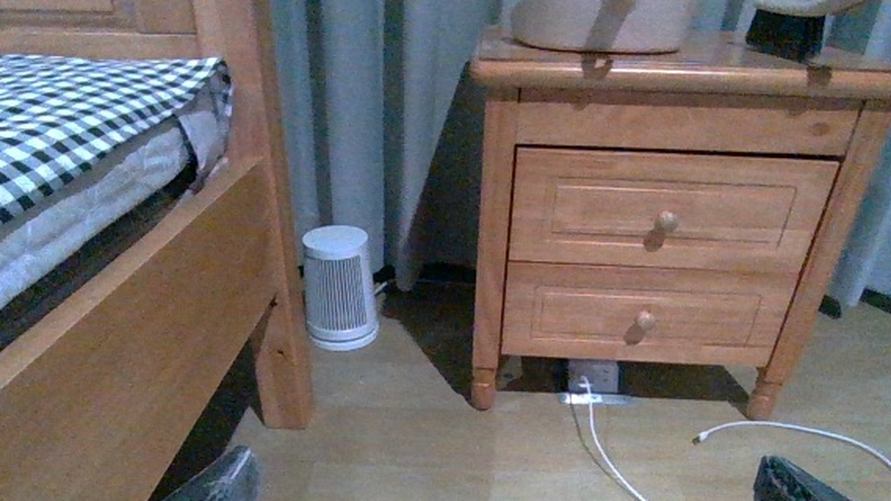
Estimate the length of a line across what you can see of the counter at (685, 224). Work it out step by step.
Actual size: about 44.6 cm
Endpoints: (480, 218), (849, 229)
Size in the image = sqrt((849 - 480)^2 + (229 - 218)^2) = 369 px
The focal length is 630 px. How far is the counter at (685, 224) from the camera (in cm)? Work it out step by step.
Distance = focal length * actual size / size in the image = 630 * 44.6 / 369 = 76.1 cm
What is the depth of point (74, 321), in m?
0.378
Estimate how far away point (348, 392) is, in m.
0.987
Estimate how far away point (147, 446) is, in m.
0.468
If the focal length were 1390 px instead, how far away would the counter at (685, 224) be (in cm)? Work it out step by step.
Distance = focal length * actual size / size in the image = 1390 * 44.6 / 369 = 168.0 cm
